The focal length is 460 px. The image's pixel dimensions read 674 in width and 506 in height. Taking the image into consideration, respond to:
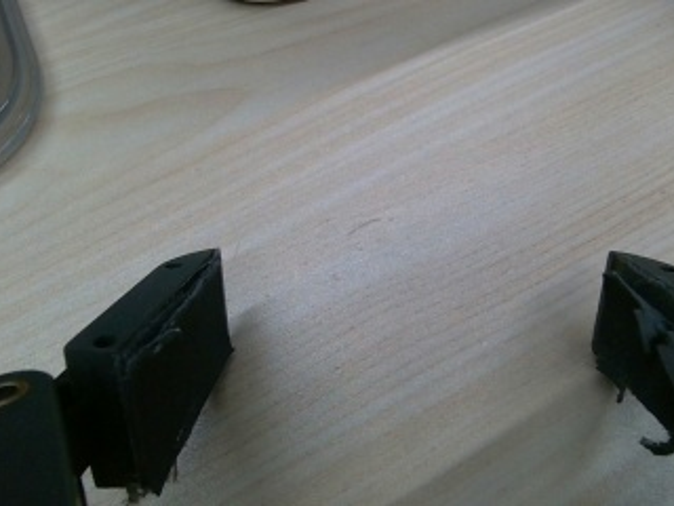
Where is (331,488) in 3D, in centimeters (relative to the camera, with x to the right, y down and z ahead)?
(-0.1, 4.6, 9.0)

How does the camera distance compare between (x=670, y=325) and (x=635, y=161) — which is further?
(x=635, y=161)

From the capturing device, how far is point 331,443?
9.4 centimetres

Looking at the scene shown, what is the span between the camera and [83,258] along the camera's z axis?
0.388 ft

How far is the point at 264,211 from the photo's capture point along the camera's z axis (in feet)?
0.397

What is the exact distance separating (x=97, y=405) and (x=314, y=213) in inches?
2.78

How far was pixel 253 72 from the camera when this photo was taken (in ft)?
0.477

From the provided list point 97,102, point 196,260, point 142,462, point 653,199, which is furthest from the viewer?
point 97,102

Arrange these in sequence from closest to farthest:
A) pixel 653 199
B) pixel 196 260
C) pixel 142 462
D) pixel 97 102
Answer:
pixel 142 462, pixel 196 260, pixel 653 199, pixel 97 102

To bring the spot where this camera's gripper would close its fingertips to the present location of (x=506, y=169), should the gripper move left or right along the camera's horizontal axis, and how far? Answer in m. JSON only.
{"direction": "right", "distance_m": 0.028}

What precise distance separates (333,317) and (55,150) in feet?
0.310

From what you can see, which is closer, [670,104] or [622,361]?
[622,361]

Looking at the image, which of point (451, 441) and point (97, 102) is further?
point (97, 102)

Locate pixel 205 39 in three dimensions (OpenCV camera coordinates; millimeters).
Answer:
(-43, -70, 154)

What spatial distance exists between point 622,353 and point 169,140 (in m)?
0.125

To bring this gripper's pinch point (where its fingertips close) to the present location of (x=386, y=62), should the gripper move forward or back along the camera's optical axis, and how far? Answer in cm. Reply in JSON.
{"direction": "forward", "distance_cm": 3.2}

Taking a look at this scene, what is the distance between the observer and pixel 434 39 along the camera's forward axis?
14.8 cm

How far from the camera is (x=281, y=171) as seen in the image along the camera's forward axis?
12.7 centimetres

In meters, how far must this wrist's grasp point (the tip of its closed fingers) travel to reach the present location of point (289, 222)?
0.034

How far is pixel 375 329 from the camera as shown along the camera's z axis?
0.104 meters

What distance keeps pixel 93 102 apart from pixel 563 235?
0.140 m

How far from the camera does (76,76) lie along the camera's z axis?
0.148 m

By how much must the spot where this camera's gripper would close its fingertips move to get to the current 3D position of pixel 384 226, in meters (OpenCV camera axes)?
(-0.006, -0.014, 0.004)

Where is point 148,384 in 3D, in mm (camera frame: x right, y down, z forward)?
(-26, 18, 65)

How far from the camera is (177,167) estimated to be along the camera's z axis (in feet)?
0.425

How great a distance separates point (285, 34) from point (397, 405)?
0.122m

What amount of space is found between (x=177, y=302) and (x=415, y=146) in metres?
0.081
